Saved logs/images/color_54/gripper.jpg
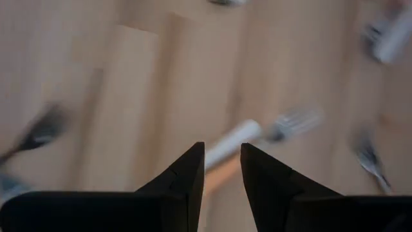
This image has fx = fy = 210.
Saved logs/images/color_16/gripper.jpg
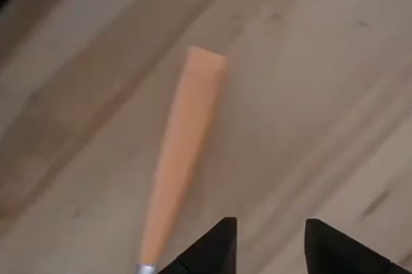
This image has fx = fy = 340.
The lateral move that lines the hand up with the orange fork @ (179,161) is 43 mm left.
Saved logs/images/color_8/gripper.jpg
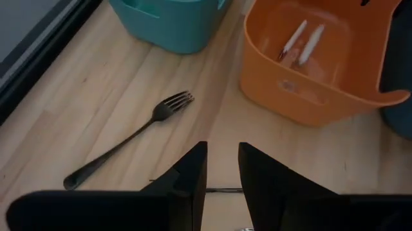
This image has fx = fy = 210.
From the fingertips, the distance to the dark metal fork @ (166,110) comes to 201 mm.
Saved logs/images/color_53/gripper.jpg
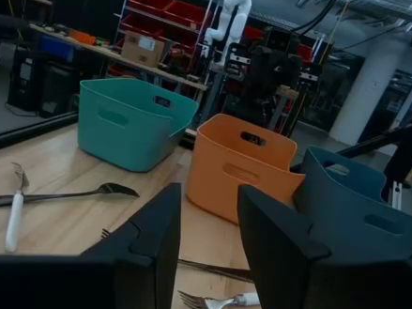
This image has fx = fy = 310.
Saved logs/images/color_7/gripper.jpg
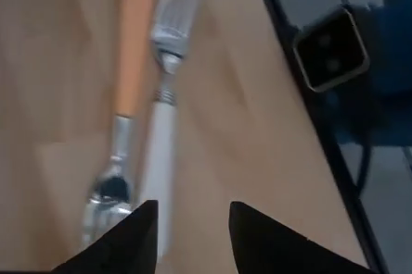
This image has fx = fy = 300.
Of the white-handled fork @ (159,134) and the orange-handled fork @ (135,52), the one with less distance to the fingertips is the white-handled fork.
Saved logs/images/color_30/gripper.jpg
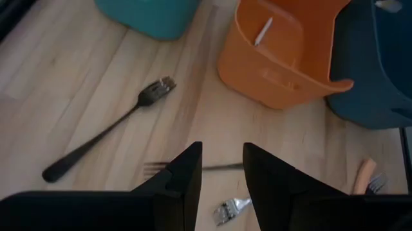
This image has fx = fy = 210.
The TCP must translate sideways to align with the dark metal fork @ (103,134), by 147 mm left.
